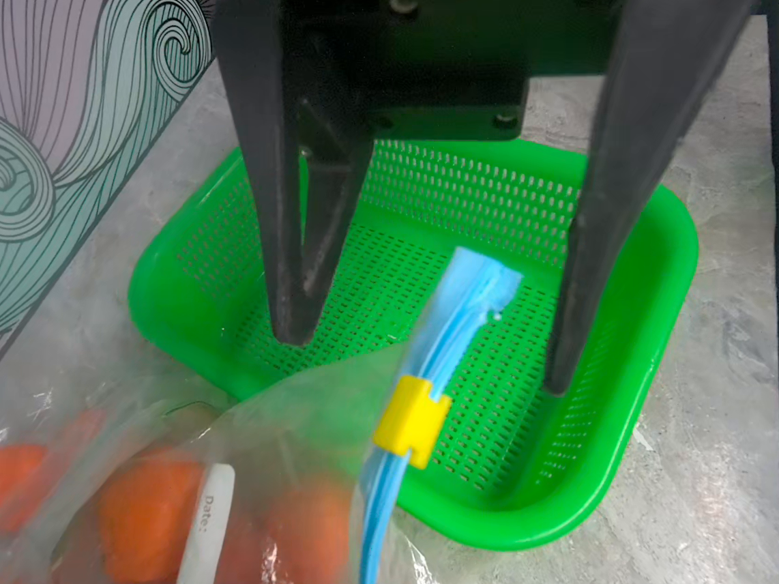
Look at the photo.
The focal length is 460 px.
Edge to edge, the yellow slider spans 0.4 in.
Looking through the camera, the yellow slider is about 3.2 in away.
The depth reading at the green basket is 10.6 in.
